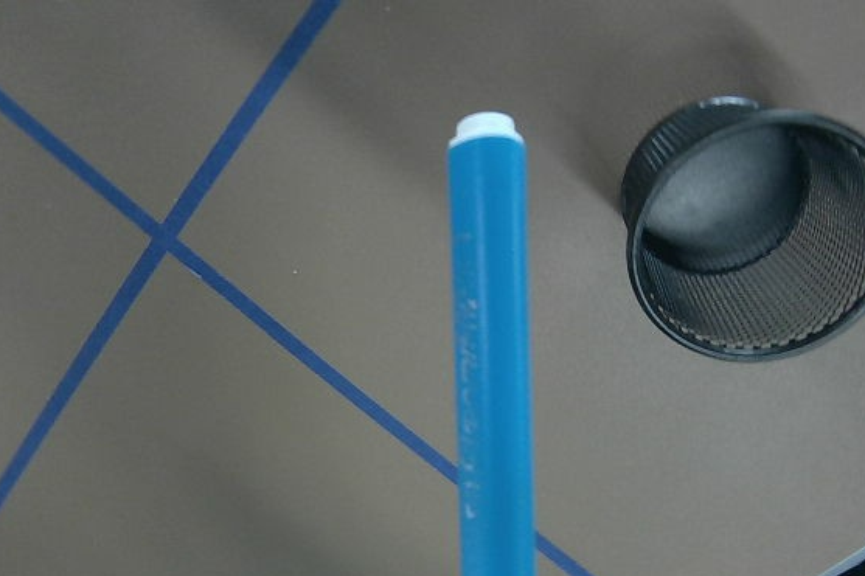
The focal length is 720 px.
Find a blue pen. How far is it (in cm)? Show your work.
Location: (486, 148)
Edges: (459, 429), (530, 427)
Apparent span = sqrt((530 - 459)^2 + (429 - 427)^2) = 71 px
Actual span ≈ 1.3 cm
Depth = focal length * actual span / apparent span = 720 * 1.3 / 71 = 13.2 cm
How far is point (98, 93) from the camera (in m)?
0.362
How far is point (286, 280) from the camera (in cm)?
39.2
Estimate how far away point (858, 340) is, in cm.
35.6
